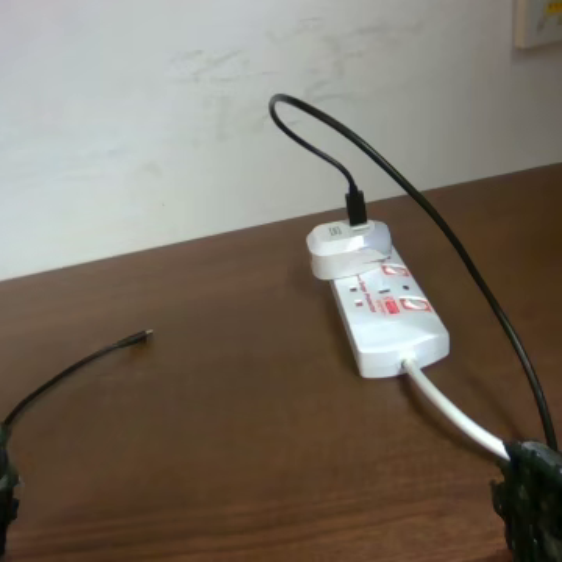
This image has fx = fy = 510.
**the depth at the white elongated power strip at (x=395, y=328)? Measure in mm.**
354 millimeters from the camera.

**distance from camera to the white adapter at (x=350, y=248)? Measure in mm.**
That's 417 millimeters.

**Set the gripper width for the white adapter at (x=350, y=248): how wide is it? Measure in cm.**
It measures about 4.4 centimeters.

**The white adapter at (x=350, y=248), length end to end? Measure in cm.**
around 6.9 centimeters

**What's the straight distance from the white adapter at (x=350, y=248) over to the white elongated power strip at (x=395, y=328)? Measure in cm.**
8.9 centimeters

